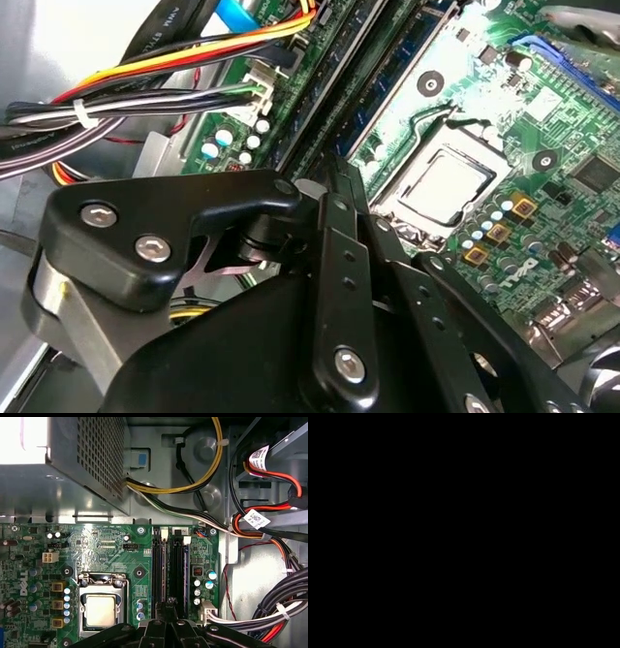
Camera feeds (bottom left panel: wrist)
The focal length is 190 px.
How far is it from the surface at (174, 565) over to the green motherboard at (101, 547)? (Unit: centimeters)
Roughly 7.7 cm
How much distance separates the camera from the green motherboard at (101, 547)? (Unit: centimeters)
Roughly 19.6 cm
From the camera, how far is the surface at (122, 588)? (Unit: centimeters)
Roughly 19.1 cm
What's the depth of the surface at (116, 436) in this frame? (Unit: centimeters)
Roughly 14.0 cm
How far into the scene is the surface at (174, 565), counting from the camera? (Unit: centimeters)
Roughly 18.4 cm
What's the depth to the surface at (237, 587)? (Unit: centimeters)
Roughly 20.3 cm
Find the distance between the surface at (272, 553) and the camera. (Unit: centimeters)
Roughly 20.5 cm
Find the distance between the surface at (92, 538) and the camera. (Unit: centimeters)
Roughly 19.7 cm
